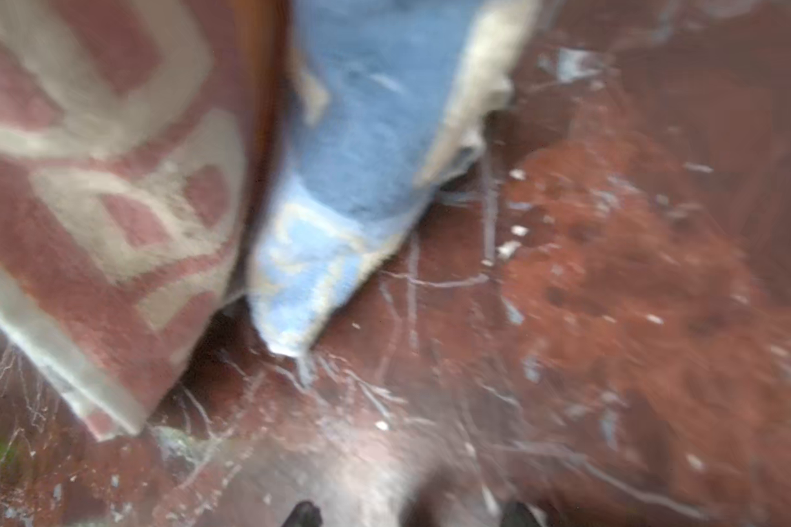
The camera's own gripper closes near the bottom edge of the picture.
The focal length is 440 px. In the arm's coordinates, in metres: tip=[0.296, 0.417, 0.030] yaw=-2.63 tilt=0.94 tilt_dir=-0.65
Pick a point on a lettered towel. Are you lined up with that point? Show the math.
Lettered towel: pixel (34, 117)
Where the gripper would land if lowered straight down: (429, 514)
Gap right in the picture ≈ -0.024 m
Gap up in the picture ≈ 0.058 m
Picture right, in the arm's axes = (cos(yaw), sin(yaw)) = (cos(-2.63), sin(-2.63)) = (-0.872, -0.490)
Picture up, in the arm's axes = (-sin(yaw), cos(yaw)) = (0.490, -0.872)
Move = gap right * picture right + gap up * picture up = -0.024 * (-0.872, -0.490) + 0.058 * (0.490, -0.872) = (0.049, -0.039) m
Target = tip + move = (0.296, 0.417) + (0.049, -0.039) = (0.345, 0.378) m
Length of the move = sqrt(0.049^2 + (-0.039)^2) = 0.063 m
Lined up (within 0.02 m)? 0.063 >= 0.02, so no
